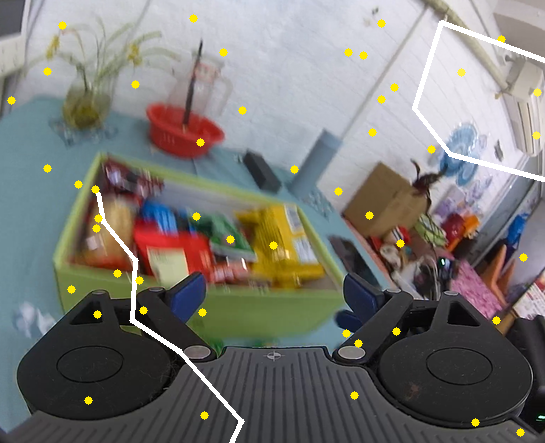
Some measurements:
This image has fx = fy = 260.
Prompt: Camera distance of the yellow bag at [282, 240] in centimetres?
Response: Approx. 30 cm.

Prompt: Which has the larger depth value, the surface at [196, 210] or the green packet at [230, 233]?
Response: The surface at [196, 210].

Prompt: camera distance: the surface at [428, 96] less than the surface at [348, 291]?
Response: Nope.

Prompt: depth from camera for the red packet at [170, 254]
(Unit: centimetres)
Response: Approx. 21 cm.

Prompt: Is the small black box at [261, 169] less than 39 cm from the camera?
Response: Nope.

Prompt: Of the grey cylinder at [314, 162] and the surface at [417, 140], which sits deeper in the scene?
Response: The surface at [417, 140].

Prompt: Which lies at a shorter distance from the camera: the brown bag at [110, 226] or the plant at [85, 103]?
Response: The brown bag.

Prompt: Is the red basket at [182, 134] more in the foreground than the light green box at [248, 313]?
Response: Nope.

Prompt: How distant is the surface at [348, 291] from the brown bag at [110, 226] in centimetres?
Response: Approx. 18 cm.

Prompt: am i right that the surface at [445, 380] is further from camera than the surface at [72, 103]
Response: Nope.

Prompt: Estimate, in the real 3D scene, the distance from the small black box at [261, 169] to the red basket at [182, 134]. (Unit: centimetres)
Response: Approx. 22 cm.

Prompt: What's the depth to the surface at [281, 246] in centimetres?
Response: Approx. 29 cm.

